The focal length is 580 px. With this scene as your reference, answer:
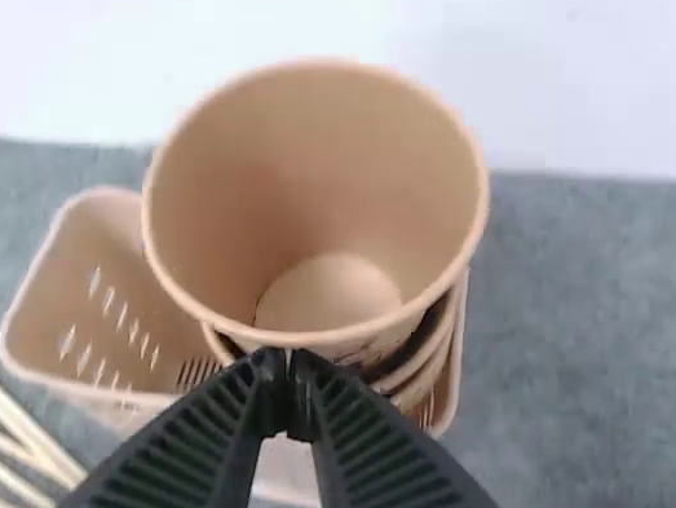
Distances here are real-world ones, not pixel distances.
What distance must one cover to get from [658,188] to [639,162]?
0.042 m

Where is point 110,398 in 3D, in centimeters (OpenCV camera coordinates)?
(-7.5, 4.8, 19.1)

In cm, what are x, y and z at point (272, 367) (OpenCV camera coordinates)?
(-1.4, 2.4, 12.2)

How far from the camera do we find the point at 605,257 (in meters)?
0.387

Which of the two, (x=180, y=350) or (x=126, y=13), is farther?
(x=126, y=13)

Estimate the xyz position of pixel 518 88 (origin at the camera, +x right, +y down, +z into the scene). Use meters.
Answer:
(0.106, -0.097, 0.346)

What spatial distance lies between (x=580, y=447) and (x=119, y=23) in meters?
0.361

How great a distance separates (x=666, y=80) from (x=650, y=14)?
4.5 cm

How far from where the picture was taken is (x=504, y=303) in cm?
37.0

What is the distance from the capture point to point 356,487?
0.296 ft

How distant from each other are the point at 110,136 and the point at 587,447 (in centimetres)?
37.9

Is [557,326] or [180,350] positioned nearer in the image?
[180,350]

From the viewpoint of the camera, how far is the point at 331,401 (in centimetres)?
11.4

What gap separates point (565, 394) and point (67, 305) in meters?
0.268

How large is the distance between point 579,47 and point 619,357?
0.179m

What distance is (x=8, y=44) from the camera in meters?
0.378

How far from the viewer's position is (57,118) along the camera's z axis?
0.425 m

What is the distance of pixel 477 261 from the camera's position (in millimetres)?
388

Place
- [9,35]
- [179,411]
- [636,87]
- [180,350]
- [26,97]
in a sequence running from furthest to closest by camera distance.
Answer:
[26,97], [9,35], [636,87], [180,350], [179,411]

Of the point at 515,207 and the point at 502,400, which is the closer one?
the point at 502,400

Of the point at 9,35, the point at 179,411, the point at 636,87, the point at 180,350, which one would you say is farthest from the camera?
the point at 9,35

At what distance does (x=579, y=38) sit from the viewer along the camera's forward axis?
316mm

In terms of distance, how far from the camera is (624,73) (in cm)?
32.8
